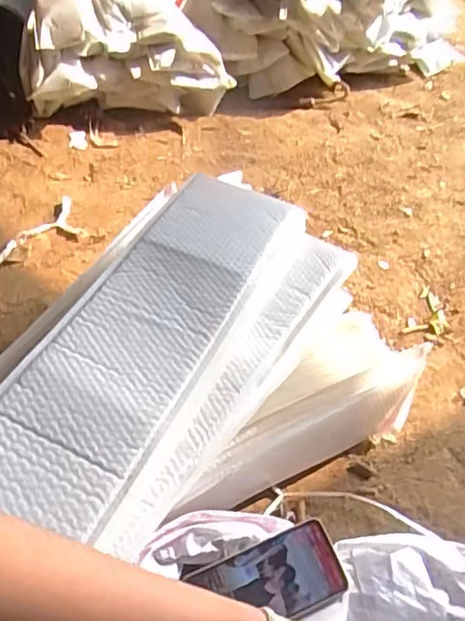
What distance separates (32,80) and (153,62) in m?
0.298

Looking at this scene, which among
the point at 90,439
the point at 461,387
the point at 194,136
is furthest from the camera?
the point at 194,136

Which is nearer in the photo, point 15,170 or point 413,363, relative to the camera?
point 413,363

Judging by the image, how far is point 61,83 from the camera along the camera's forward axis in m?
1.308

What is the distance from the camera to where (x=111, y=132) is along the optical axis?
1376mm

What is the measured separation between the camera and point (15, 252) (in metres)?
1.089

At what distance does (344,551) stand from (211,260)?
376 millimetres

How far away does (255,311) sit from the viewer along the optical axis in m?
0.703

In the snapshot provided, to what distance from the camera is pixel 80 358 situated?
0.611 m

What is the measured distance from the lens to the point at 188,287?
2.233 ft

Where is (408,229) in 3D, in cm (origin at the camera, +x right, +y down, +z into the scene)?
(38.8, -18.0, 124.5)

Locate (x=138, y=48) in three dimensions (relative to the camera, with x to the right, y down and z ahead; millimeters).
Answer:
(-230, -639, 1321)

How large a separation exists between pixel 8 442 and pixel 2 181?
849mm

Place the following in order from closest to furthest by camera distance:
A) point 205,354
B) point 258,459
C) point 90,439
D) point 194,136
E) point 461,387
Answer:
point 90,439, point 205,354, point 258,459, point 461,387, point 194,136

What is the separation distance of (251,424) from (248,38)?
45.39 inches

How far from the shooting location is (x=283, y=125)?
1472mm

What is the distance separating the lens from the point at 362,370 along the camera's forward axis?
76.1cm

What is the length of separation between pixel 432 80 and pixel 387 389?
1291 millimetres

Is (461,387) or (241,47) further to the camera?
(241,47)

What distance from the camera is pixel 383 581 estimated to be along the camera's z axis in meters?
0.620

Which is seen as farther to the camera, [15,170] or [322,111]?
[322,111]

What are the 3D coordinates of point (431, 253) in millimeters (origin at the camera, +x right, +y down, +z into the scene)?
(418, -121, 1189)

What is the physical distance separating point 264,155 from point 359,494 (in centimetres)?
84.7
